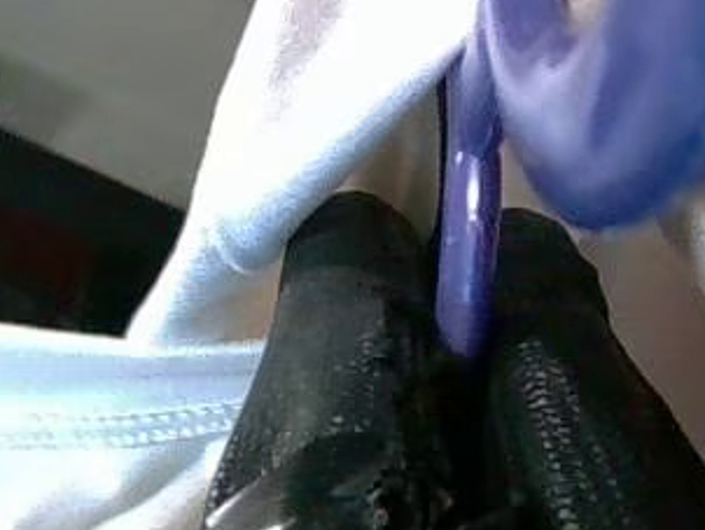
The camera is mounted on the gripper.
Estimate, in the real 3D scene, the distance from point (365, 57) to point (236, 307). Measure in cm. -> 3.2
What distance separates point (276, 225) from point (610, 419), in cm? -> 3.8
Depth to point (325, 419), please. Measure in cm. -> 6.2
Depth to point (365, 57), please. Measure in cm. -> 9.0
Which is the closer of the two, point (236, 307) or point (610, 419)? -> point (610, 419)
